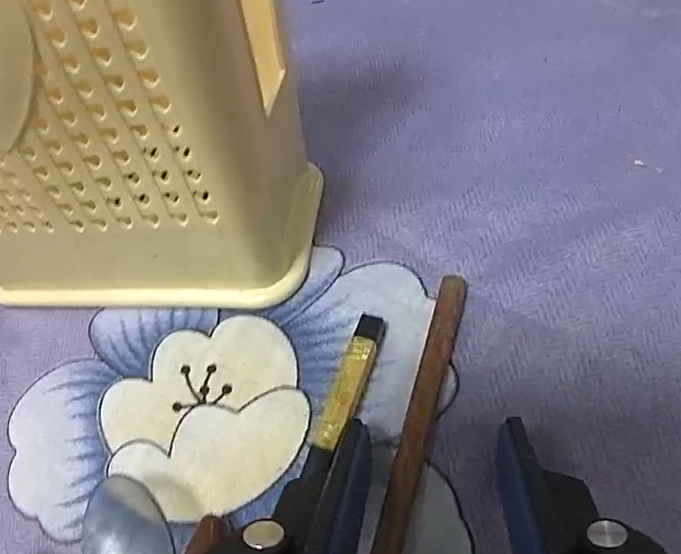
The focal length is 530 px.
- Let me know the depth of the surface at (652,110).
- Estimated at 18.6 cm.
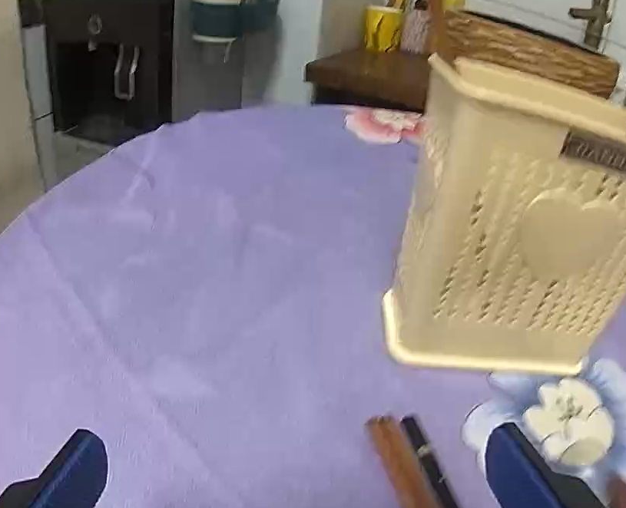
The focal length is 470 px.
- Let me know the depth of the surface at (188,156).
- Estimated at 42.6 cm.
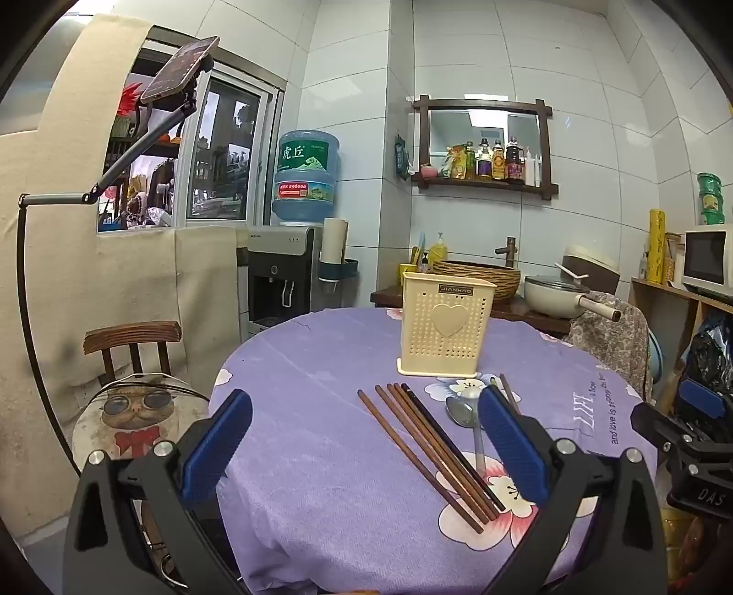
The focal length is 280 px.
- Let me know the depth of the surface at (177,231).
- Estimated at 80.9 cm.
